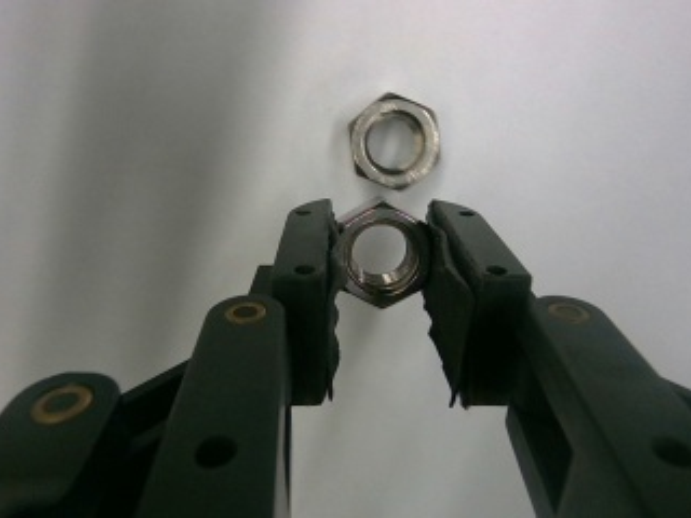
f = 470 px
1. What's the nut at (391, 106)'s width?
Around 2.2 centimeters
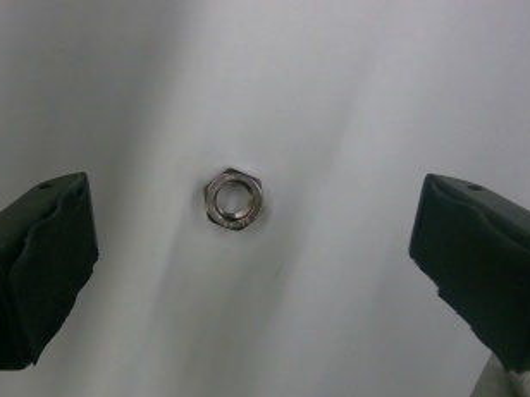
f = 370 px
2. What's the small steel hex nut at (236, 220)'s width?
Around 2.1 centimeters
